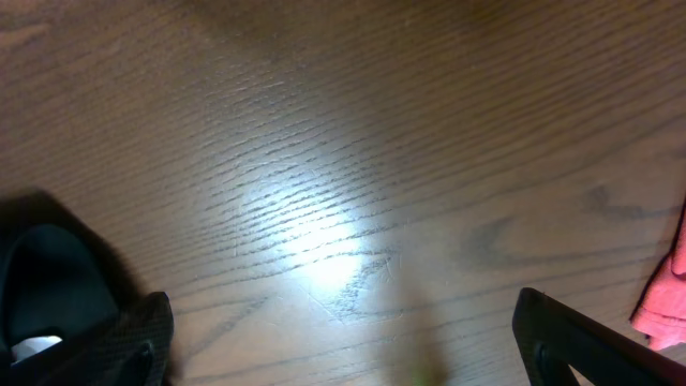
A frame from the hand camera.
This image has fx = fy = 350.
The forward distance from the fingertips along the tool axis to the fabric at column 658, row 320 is 11 centimeters.
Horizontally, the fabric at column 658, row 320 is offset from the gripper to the right.
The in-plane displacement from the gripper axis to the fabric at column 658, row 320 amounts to 22 centimeters to the right and 11 centimeters down.
